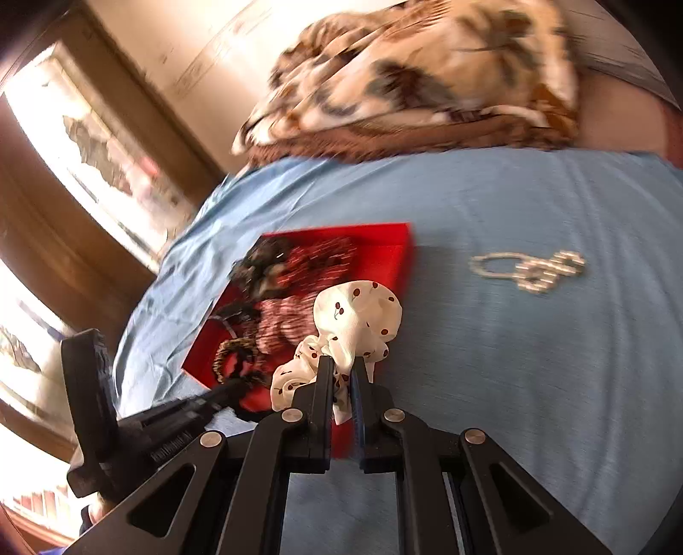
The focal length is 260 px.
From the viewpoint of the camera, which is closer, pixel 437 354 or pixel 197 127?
pixel 437 354

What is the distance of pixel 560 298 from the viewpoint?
0.172m

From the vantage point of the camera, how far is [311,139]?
53.6 cm

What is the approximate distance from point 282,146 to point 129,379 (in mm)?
676

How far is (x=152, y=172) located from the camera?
849 millimetres

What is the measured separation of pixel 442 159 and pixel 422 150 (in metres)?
0.053

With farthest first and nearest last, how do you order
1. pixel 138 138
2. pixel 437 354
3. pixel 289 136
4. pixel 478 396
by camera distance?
pixel 138 138 → pixel 289 136 → pixel 437 354 → pixel 478 396

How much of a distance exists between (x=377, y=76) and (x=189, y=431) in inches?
19.90

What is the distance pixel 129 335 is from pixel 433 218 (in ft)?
2.329

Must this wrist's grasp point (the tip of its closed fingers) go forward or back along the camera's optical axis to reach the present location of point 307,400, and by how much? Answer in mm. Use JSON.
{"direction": "back", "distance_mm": 40}

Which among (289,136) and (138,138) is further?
(138,138)

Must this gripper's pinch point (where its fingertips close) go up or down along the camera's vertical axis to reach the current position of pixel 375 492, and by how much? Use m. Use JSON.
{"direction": "down", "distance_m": 0.112}

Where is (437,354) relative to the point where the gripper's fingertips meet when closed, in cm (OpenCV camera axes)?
(8.3, 1.4, 7.6)

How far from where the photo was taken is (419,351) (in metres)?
0.215

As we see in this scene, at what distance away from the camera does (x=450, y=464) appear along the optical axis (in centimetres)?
6.1

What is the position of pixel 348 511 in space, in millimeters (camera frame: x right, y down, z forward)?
(9, 168, 152)

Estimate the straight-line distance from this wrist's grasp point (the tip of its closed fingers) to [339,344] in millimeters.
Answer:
13

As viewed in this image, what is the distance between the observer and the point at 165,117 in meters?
0.801

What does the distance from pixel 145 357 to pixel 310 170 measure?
0.518 metres

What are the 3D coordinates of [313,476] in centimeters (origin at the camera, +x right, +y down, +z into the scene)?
(-2.0, 15.2, 18.2)

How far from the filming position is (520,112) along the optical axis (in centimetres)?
26.8

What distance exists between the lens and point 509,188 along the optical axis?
0.874 ft

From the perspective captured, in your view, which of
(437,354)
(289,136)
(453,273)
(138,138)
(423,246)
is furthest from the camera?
(138,138)

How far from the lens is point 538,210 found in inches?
8.98

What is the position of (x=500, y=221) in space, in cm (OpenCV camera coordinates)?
(18.4, -8.2, 24.8)

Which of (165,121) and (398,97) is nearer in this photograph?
(398,97)

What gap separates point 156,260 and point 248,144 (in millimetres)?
652
